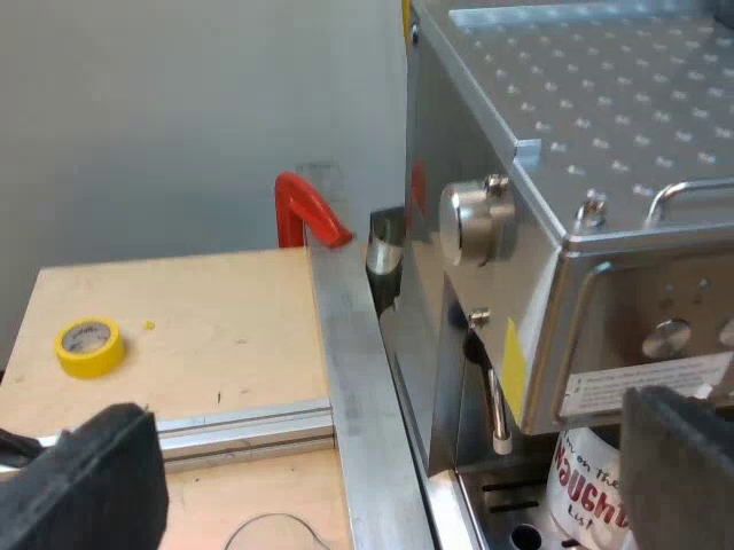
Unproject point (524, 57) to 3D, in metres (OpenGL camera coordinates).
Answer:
(0.072, 0.114, -0.341)

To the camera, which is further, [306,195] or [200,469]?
[306,195]

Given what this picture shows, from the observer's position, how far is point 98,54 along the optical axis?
72.1 cm

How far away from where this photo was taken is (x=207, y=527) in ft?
1.638

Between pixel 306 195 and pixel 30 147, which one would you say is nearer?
pixel 306 195

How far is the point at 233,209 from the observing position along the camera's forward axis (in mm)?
848

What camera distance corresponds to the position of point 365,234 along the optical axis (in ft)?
2.319

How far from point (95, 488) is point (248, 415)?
0.457 m

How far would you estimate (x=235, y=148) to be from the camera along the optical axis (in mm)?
806

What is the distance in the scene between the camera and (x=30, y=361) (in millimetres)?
618

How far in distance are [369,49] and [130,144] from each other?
287 mm

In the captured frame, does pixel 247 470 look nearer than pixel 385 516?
No

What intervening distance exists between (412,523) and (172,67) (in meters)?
0.540

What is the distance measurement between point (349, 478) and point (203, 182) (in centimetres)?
46.5

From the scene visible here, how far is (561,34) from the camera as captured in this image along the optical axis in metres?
0.363

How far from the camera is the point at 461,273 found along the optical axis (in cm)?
35.8

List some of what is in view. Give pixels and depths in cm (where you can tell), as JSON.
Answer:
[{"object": "yellow tape roll", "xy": [90, 346], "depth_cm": 60.5}, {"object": "espresso machine", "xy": [596, 149], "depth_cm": 27.7}, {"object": "drip tray", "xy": [505, 516], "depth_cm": 45.4}, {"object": "steam wand", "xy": [493, 390]}, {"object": "red clamp", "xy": [304, 209], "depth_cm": 68.4}, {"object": "white mug", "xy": [587, 487], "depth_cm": 40.8}]

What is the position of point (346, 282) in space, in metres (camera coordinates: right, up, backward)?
(-0.027, 0.009, -0.637)
